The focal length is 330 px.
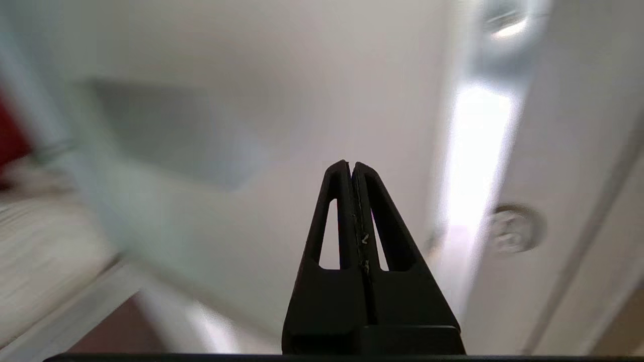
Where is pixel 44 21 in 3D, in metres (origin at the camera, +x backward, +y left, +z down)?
(-0.391, 0.339, -0.194)

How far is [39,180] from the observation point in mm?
563

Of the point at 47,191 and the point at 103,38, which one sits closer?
the point at 103,38

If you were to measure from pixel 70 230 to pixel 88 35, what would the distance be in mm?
377

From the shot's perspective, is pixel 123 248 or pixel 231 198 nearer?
pixel 231 198

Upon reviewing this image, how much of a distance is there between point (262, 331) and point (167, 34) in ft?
1.352

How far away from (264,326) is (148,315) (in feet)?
1.236

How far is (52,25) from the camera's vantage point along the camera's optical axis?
1.273ft

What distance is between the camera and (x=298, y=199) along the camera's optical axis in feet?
1.114

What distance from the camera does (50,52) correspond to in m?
0.416

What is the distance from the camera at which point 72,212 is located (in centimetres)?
57.0

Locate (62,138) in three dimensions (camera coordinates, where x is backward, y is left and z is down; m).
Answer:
(-0.500, 0.407, -0.068)

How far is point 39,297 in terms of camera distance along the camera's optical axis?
0.555 m

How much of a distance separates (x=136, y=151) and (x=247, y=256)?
0.669 feet

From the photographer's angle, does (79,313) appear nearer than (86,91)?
No

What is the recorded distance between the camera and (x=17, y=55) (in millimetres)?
437

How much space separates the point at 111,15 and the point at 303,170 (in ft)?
0.838

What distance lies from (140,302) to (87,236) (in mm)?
187

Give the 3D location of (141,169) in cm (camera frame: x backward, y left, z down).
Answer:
(-44.7, 25.2, -1.8)

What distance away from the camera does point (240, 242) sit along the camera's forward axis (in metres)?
0.420

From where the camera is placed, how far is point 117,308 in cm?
64.5
